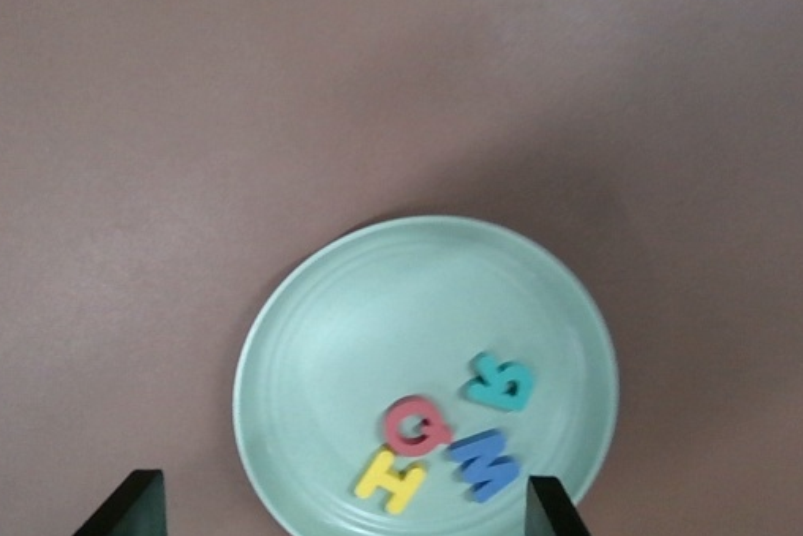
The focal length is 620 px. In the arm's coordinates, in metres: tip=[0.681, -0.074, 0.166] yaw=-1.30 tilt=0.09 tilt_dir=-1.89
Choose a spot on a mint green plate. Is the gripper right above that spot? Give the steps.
Mint green plate: pixel (386, 315)
Going straight down, the gripper lands at: (342, 346)
Offset right in the picture: about 0.024 m
Offset up in the picture: about 0.016 m
Picture right, in the arm's axes = (cos(yaw), sin(yaw)) = (cos(-1.30), sin(-1.30)) = (0.267, -0.964)
Picture up, in the arm's axes = (-sin(yaw), cos(yaw)) = (0.964, 0.267)
Move = offset right * picture right + offset up * picture up = 0.024 * (0.267, -0.964) + 0.016 * (0.964, 0.267) = (0.022, -0.019) m
New position = tip + move = (0.681, -0.074) + (0.022, -0.019) = (0.703, -0.093) m
Length of the move = sqrt(0.022^2 + (-0.019)^2) = 0.029 m
Lined up (within 0.02 m)? 0.029 >= 0.02, so no
